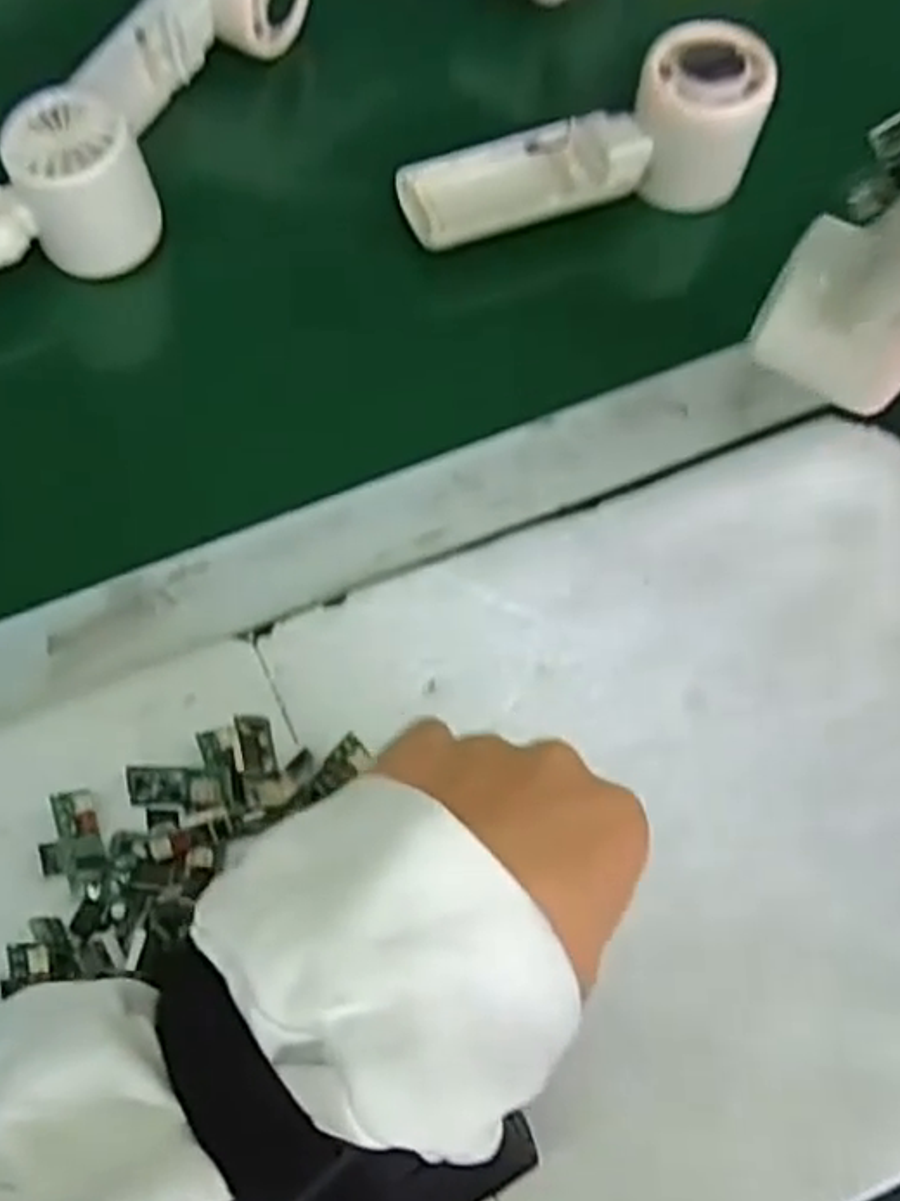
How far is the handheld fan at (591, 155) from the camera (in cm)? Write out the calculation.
Opposite edges: (418, 244), (776, 59)
Real size ≈ 17.9 cm
Size in pixels = √((776 - 418)² + (244 - 59)²) = 403 px
Focal length ≈ 1060 px
Distance = focal length × real size / size in pixels = 1060 × 17.9 / 403 = 47.1 cm
